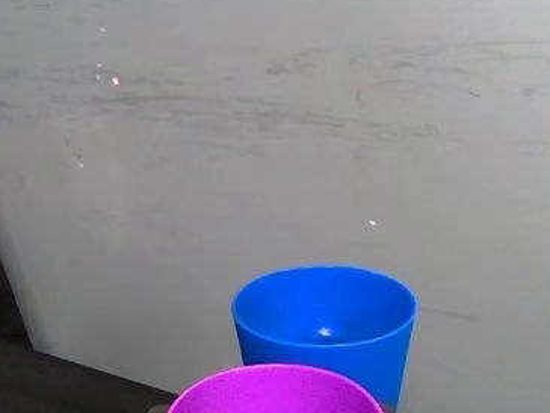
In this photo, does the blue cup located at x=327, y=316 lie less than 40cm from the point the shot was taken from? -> yes
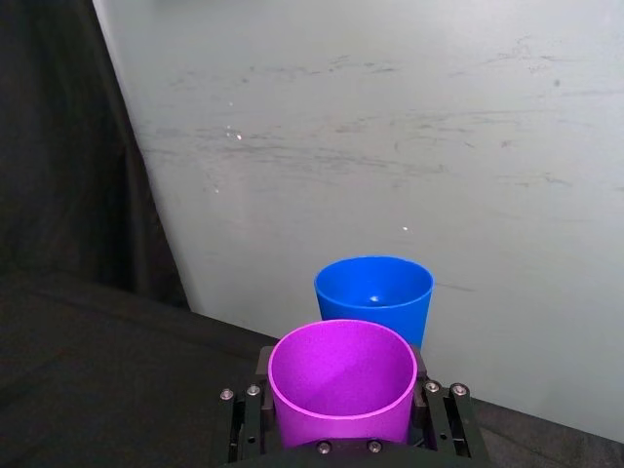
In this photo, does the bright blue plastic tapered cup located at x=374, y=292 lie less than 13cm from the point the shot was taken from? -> no
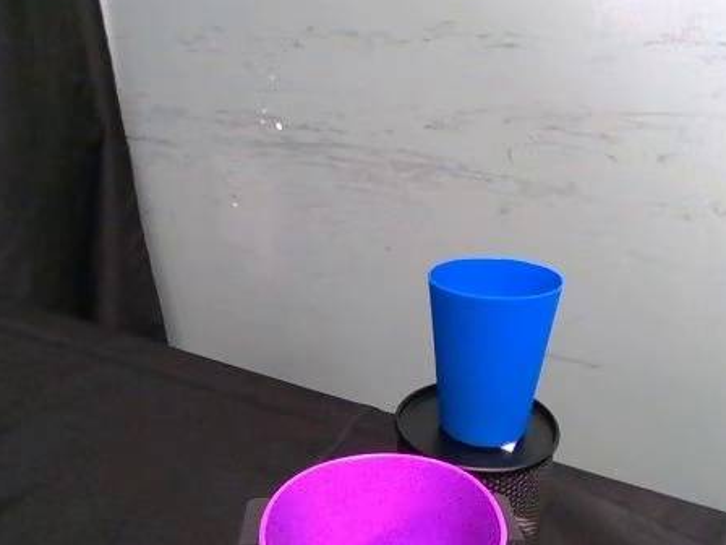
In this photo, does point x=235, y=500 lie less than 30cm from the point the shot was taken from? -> no
